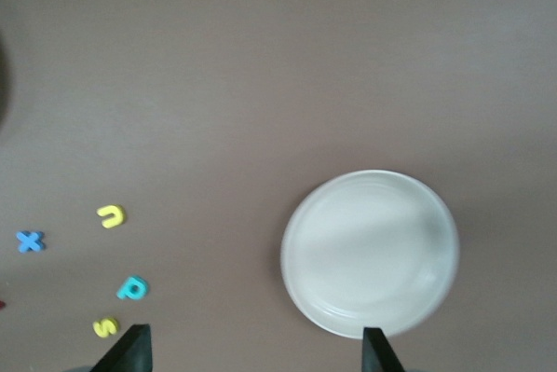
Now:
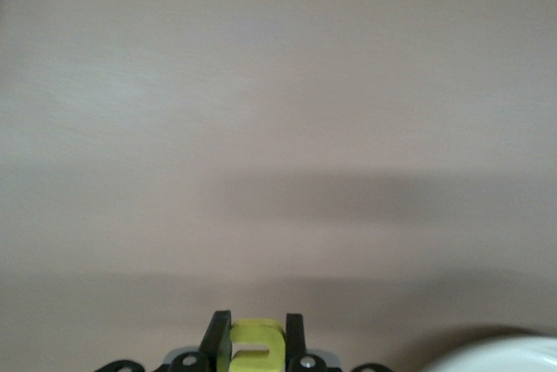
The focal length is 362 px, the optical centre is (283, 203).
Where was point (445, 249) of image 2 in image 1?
[289, 142]
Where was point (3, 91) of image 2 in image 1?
[28, 121]
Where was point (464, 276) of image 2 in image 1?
[305, 155]
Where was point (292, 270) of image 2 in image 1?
[208, 177]
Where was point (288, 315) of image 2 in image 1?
on the gripper
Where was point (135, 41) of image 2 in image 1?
[88, 75]
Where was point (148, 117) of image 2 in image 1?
[107, 113]
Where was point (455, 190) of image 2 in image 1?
[283, 107]
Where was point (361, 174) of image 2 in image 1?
[229, 113]
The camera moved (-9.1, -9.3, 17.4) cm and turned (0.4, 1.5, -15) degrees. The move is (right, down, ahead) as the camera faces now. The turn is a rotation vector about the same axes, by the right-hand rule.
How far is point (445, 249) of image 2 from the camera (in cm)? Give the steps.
In image 1: (289, 142)
Lens distortion: small
Without the rotation = (289, 142) rotated by (-0.4, -1.5, 15) degrees = (295, 147)
Parallax in x = 295 - 445 = -150 px
Pixels from centre = 295 - 283 = 12 px
Depth = (focal length * move right - pixels from centre * move ahead) / parallax = (362 * (-9.1) - 12 * 17.4) / (-150) = (-3294.2 - 208.8) / (-150) = -3503 / (-150) = 23.4 cm
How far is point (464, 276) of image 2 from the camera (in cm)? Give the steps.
In image 1: (305, 155)
Lens distortion: small
Without the rotation = (305, 155) rotated by (-0.4, -1.5, 15) degrees = (307, 164)
Parallax in x = 307 - 464 = -157 px
Pixels from centre = 307 - 283 = 24 px
Depth = (focal length * move right - pixels from centre * move ahead) / parallax = (362 * (-9.1) - 24 * 17.4) / (-157) = (-3294.2 - 417.6) / (-157) = -3711.8 / (-157) = 23.6 cm
